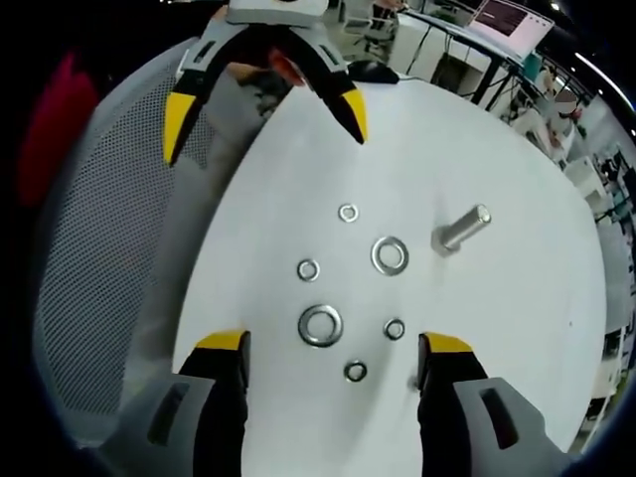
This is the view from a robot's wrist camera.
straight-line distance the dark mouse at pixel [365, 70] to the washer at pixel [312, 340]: 42 cm.
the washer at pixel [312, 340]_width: 4 cm.
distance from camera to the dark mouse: 28 cm.
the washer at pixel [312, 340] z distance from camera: 16 cm.
